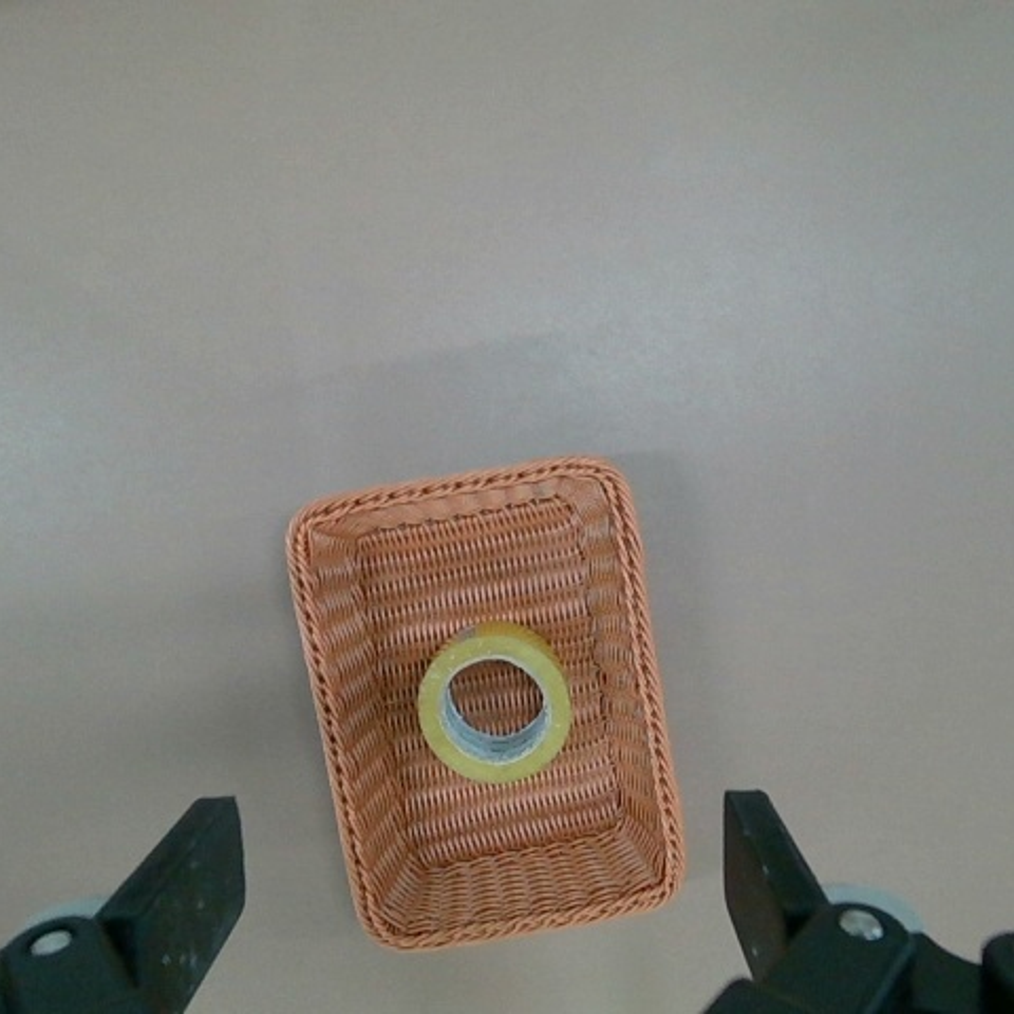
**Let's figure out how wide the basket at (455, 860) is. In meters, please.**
The basket at (455, 860): about 0.25m.

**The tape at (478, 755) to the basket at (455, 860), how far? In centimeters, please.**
That's roughly 12cm.

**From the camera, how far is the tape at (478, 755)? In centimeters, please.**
About 60cm from the camera.

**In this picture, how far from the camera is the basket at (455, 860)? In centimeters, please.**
The camera is 65cm from the basket at (455, 860).

